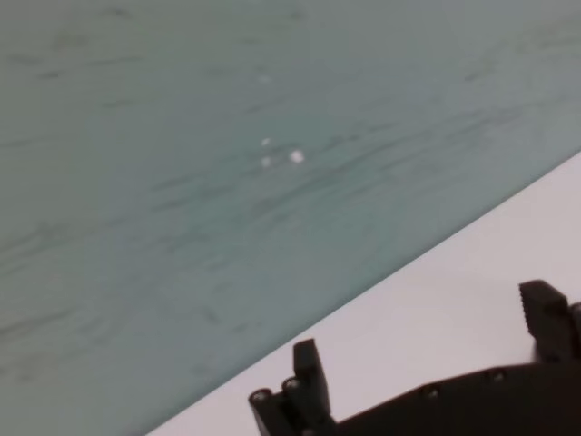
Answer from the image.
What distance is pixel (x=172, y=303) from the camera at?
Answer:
349 mm.
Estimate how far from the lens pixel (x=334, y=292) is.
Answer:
429 mm.
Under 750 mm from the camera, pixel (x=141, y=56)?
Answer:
Yes.
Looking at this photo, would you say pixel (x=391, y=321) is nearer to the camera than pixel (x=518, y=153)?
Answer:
Yes.
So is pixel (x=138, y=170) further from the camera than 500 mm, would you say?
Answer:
No.
